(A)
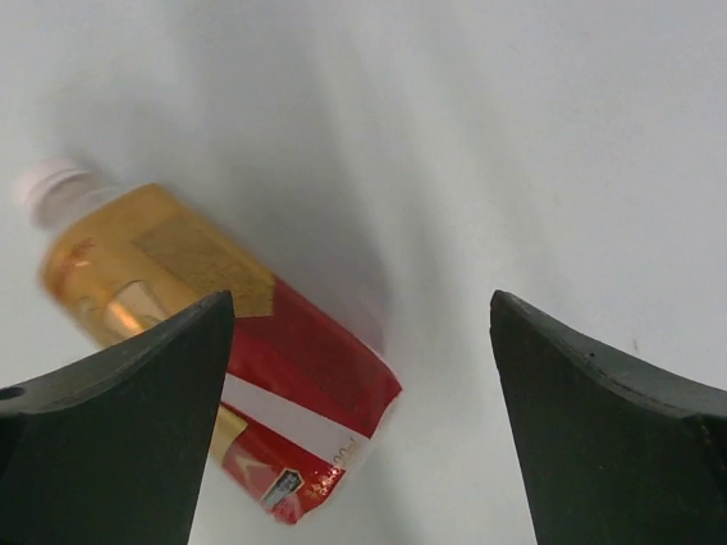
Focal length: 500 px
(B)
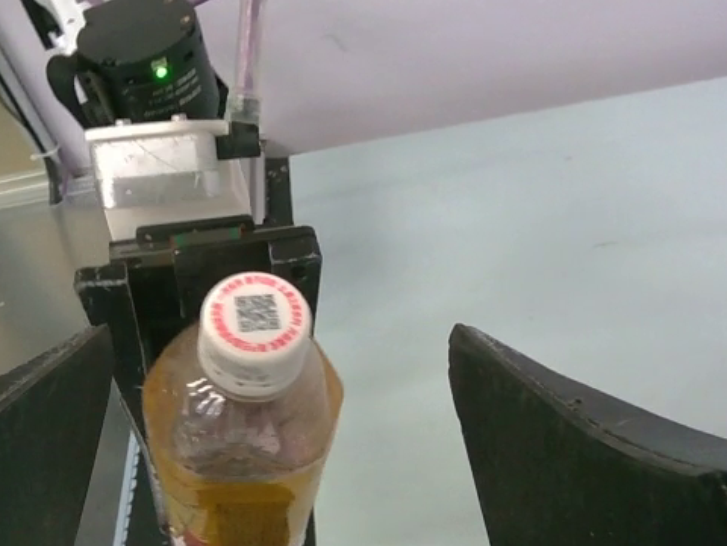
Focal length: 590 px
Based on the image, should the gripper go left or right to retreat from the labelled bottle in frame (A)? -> Right
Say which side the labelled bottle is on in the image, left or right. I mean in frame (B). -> Left
